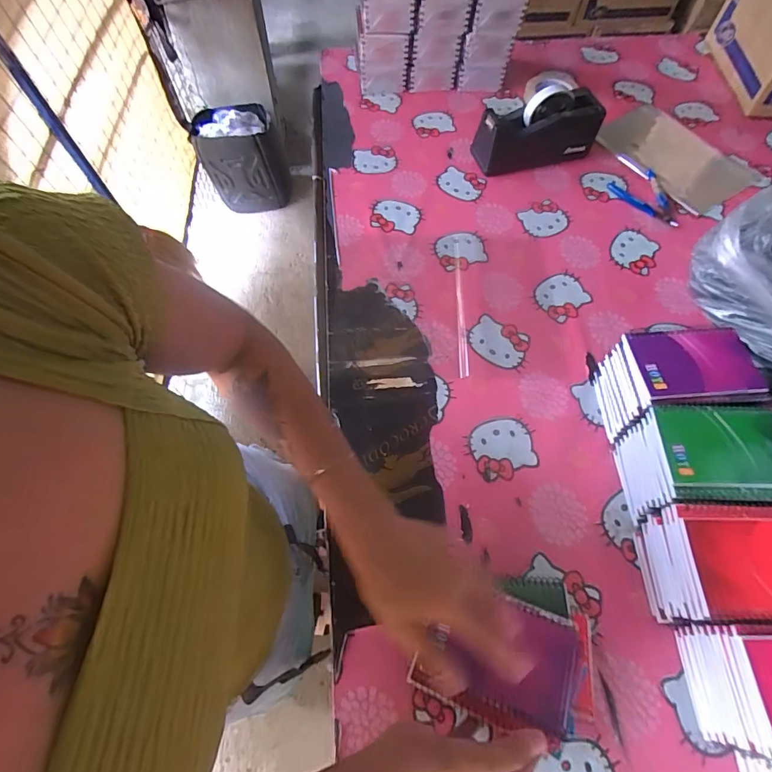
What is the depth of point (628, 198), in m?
0.769
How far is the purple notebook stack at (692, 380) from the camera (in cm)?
55.1
